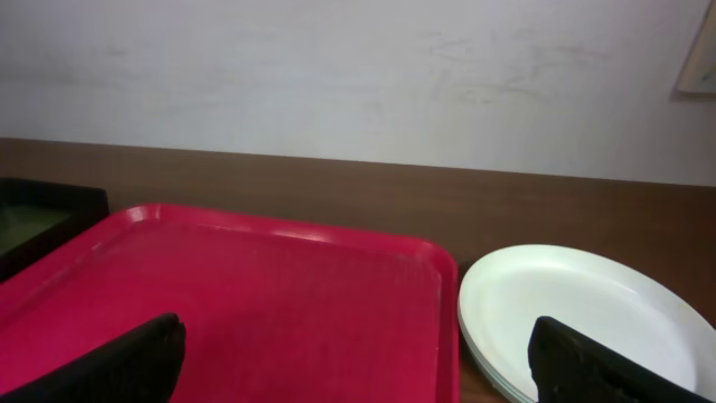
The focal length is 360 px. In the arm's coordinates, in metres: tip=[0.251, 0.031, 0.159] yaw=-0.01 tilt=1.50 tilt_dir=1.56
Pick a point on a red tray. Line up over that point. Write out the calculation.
Red tray: at (257, 291)
Spot straight below the gripper: below the picture
Gap right in the picture ≈ -0.095 m
Gap up in the picture ≈ 0.196 m
Picture right, in the arm's axes = (cos(yaw), sin(yaw)) = (cos(-0.01), sin(-0.01)) = (1.000, -0.010)
Picture up, in the arm's axes = (-sin(yaw), cos(yaw)) = (0.010, 1.000)
Move = gap right · picture right + gap up · picture up = -0.095 · (1.000, -0.010) + 0.196 · (0.010, 1.000) = (-0.093, 0.197) m
Target = tip + move = (0.251, 0.031) + (-0.093, 0.197) = (0.158, 0.228) m
Length of the move = √((-0.093)² + 0.197²) = 0.218 m
Lined up already (within 0.02 m)? 0.218 ≥ 0.02, so no
